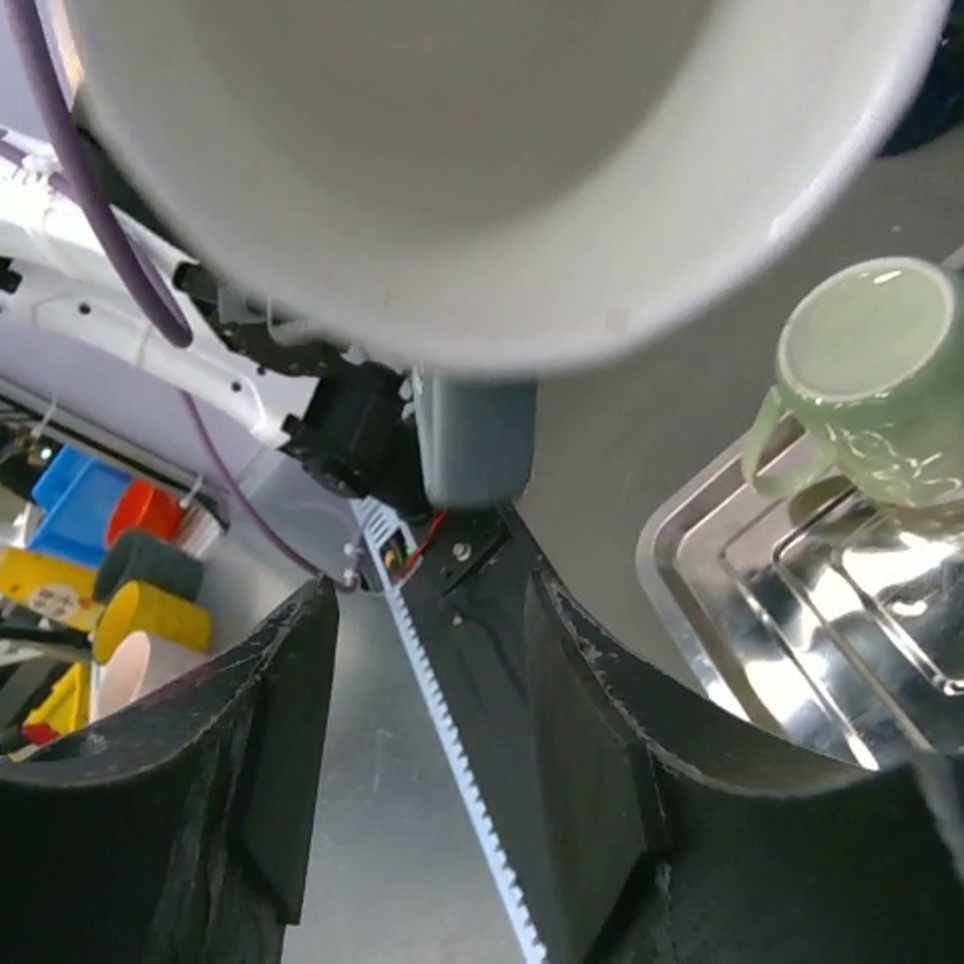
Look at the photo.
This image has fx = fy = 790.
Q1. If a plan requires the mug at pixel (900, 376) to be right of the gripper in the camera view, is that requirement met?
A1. Yes.

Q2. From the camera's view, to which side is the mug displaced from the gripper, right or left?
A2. Right.

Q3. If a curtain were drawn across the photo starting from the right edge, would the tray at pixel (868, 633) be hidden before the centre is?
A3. Yes.

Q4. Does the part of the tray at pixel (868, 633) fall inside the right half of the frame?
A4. Yes.

